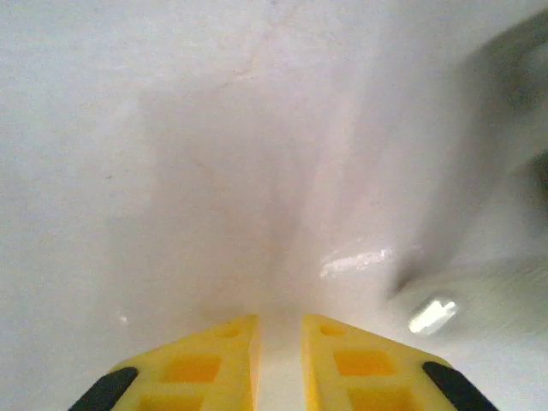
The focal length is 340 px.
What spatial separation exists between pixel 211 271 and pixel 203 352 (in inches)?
1.02

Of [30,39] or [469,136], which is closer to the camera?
[30,39]

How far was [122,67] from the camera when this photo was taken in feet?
0.254

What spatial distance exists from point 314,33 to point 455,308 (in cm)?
9.6

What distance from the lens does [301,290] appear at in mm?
99

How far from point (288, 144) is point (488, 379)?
0.371 feet

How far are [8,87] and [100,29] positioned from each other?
24 mm

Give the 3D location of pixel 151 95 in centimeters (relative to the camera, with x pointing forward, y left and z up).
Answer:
(8.0, 2.9, 2.6)

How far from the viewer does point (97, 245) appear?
85 millimetres

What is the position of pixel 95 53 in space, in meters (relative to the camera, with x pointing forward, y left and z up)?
(0.076, 0.041, 0.035)

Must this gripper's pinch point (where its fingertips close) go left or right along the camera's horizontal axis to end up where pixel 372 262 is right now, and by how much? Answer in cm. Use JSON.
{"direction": "right", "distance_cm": 2.8}

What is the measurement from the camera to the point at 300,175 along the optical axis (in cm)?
9.1

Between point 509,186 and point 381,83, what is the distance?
5.5cm

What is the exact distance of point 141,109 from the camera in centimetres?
8.0

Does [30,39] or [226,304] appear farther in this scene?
[226,304]

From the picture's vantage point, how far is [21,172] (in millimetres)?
78

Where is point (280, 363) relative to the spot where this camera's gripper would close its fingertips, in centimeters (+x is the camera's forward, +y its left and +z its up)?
(0.9, 0.0, -1.4)

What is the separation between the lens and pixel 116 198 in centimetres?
8.4

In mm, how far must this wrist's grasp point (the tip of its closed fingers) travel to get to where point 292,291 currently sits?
11

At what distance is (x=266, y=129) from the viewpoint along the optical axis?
87mm

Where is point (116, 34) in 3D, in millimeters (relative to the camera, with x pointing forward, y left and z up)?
(76, 36, 39)

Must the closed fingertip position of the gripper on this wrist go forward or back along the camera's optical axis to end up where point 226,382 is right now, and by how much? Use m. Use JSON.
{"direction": "back", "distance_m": 0.035}

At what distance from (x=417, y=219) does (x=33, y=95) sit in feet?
0.344

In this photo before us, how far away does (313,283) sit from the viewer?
99 millimetres
